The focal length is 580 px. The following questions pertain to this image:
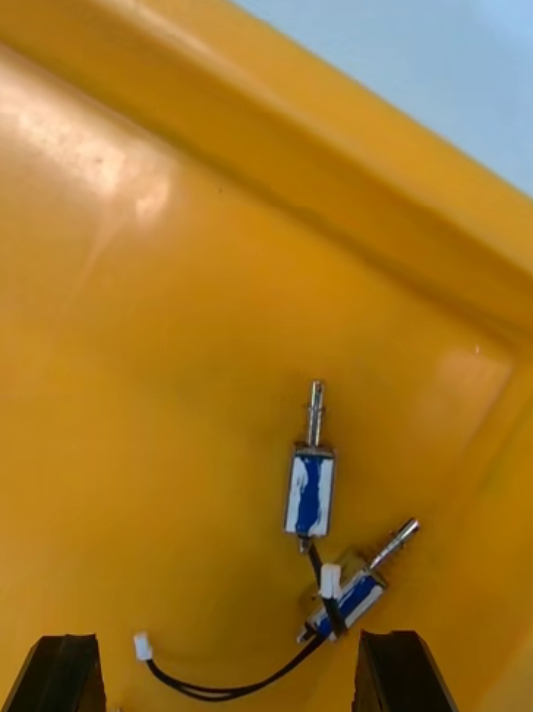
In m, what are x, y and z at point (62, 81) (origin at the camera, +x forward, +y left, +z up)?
(0.178, 0.064, 0.086)

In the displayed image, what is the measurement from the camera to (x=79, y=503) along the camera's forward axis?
197 mm

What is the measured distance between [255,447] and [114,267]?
7.9 cm

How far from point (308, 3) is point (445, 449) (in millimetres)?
159

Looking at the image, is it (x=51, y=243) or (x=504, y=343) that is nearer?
(x=51, y=243)

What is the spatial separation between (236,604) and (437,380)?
0.365ft

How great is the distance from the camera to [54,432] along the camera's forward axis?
19.2 cm

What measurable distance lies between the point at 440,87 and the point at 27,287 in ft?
0.50

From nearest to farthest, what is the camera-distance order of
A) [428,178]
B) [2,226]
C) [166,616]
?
[428,178], [2,226], [166,616]

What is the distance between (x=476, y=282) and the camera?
16.9cm

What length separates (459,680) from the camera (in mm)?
169

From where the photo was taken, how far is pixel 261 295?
198 millimetres

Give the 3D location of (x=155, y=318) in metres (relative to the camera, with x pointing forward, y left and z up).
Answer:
(0.193, 0.037, 0.012)

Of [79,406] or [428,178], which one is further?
[79,406]

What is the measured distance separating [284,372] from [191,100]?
3.65 inches

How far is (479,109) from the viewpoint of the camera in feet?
0.67

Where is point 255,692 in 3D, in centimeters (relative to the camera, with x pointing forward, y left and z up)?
(21.8, 0.4, -13.1)

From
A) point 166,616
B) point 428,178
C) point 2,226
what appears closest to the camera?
point 428,178

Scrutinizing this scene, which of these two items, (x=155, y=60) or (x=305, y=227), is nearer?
(x=155, y=60)

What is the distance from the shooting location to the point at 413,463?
215mm

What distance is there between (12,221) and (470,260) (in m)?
0.14

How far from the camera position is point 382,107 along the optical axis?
0.428ft

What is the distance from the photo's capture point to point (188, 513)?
0.668 ft
